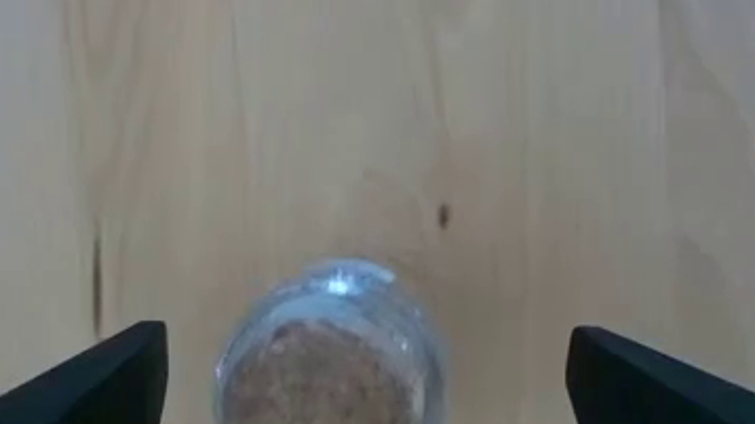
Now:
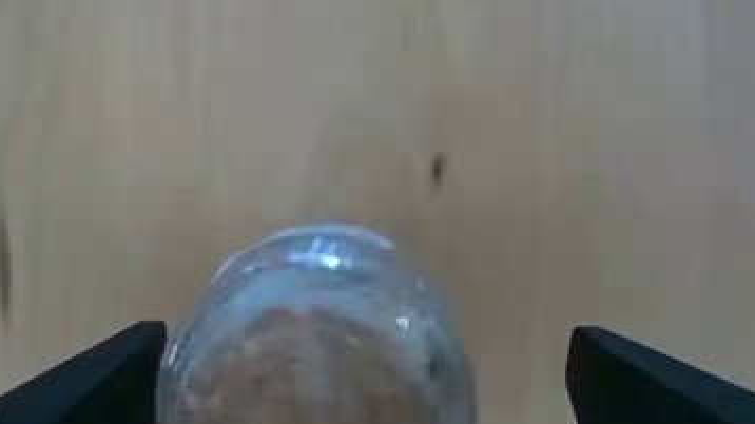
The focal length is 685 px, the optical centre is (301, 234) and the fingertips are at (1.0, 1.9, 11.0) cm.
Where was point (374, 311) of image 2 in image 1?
[368, 326]
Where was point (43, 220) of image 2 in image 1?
[131, 249]
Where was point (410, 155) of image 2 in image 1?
[421, 205]
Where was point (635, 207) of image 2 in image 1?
[610, 249]
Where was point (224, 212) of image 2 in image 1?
[272, 245]
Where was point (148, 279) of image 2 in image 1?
[211, 296]
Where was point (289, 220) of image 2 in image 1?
[323, 253]
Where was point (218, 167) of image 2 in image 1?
[268, 211]
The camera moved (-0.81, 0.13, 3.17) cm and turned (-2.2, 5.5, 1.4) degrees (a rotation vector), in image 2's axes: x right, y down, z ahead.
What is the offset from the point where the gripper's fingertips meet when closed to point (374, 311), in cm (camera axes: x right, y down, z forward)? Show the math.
Match in image 1: (368, 326)
Lens distortion: small
With the camera's turn undone = (368, 326) rotated by (2.2, -5.5, -1.4) degrees = (304, 298)
Shift in x = 304 - 374 = -70 px
Pixels from centre = 304 - 301 = 3 px
Depth = (focal length * move right - pixels from centre * move ahead) / shift = (685 * (-0.81) - 3 * 3.17) / (-70) = (-554.85 - 9.51) / (-70) = -564.36 / (-70) = 8.1 cm
Right of the camera = (x - centre x) * depth / focal length = (374 - 301) * 8.1 / 685 = 0.9 cm
Down from the camera = (y - centre y) * depth / focal length = (311 - 234) * 8.1 / 685 = 0.9 cm
From the fingertips = (right, down, depth) - fingertips = (0.9, 0.9, 8.1) - (1.0, 1.9, 11.0) = (-0.1, -1.0, -2.9) cm
Would the fingertips close on that exact spot? no
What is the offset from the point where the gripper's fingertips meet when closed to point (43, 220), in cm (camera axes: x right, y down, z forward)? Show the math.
Match in image 1: (131, 249)
Lens distortion: small, but the point shifts too little to triangulate reliably
Depth by eye ≈ 13.7 cm
Right of the camera = (x - centre x) * depth / focal length = (43 - 301) * 13.7 / 685 = -5.2 cm
Down from the camera = (y - centre y) * depth / focal length = (220 - 234) * 13.7 / 685 = -0.3 cm
From the fingertips = (right, down, depth) - fingertips = (-5.2, -0.3, 13.7) - (1.0, 1.9, 11.0) = (-6.2, -2.2, 2.7) cm
Would the fingertips close on that exact spot? no
